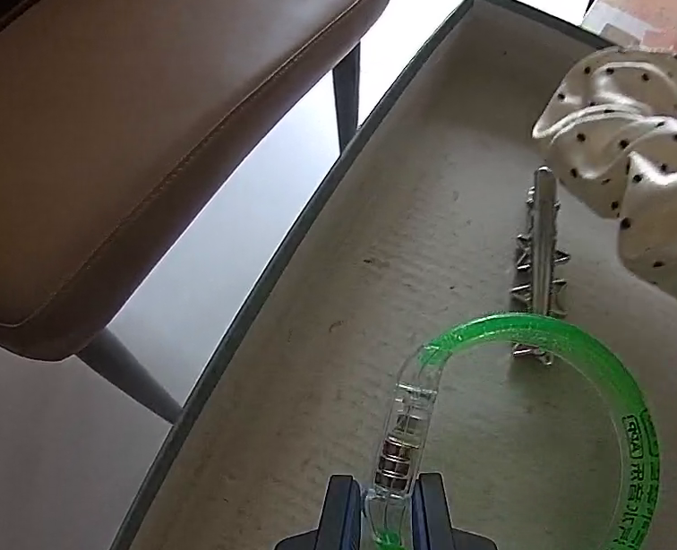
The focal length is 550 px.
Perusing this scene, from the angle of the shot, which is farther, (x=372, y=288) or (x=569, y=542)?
(x=372, y=288)

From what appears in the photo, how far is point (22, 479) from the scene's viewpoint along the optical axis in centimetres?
67.0

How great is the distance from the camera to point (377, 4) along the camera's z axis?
476 mm

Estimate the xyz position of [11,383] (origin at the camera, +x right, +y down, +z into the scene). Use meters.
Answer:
(-0.510, 0.149, 0.735)

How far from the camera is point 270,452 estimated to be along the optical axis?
0.460 ft

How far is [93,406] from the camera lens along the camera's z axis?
0.718 metres

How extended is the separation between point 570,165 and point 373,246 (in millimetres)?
65

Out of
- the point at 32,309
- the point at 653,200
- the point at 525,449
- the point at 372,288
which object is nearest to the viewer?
the point at 653,200

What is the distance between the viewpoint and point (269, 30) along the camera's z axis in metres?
0.416

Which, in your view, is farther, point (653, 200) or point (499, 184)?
point (499, 184)

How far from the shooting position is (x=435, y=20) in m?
1.103

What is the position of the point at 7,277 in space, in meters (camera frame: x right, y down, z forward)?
(-0.216, -0.005, 0.314)

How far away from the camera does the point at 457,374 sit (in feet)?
0.484

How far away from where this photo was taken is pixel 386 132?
0.527 feet

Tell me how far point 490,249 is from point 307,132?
80.8 cm

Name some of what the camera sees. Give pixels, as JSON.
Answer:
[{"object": "translucent green plastic bangle", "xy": [570, 453]}]

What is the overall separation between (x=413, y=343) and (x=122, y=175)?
0.267 metres
